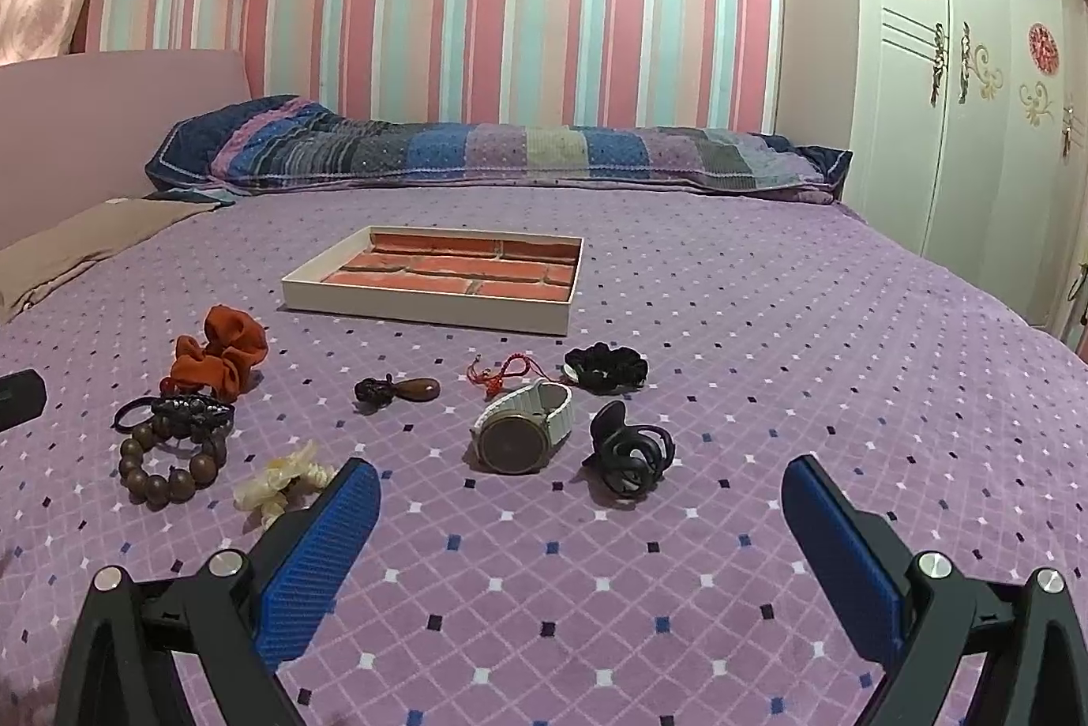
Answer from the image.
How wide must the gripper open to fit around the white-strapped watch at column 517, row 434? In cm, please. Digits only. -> 6.9
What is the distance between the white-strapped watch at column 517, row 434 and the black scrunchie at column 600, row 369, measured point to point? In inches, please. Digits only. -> 5.7
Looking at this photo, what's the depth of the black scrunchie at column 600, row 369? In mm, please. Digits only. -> 419
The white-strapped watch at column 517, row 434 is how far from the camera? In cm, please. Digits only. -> 29.0
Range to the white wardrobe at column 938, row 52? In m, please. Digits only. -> 1.095
